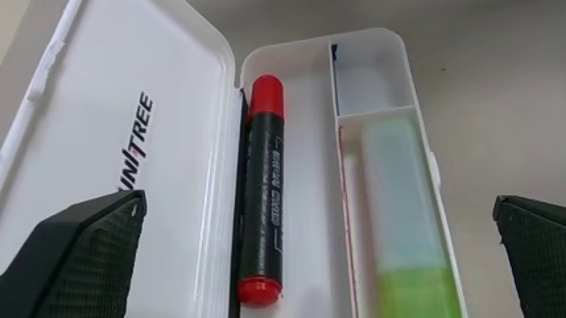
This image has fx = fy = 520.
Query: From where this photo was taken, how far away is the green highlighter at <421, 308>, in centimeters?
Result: 19.3 cm
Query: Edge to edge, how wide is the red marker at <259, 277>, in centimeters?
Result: 1.6 cm
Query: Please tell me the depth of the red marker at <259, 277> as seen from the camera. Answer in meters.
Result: 0.209 m
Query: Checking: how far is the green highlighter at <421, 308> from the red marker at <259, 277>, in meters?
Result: 0.063 m
